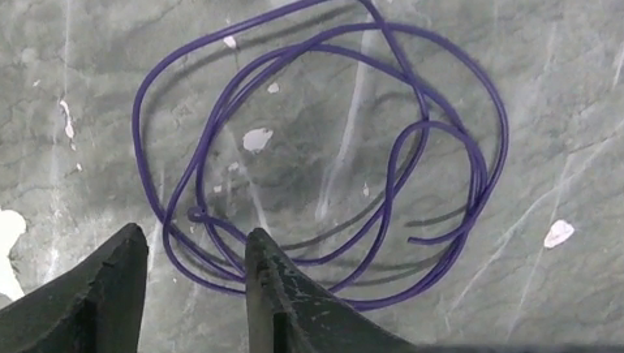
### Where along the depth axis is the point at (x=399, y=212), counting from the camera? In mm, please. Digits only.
181

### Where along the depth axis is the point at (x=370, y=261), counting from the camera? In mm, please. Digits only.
184

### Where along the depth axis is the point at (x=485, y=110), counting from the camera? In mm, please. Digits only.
173

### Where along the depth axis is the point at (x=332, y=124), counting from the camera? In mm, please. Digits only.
163

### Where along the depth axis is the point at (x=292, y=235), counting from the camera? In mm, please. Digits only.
175

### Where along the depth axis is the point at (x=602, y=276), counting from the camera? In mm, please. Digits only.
211

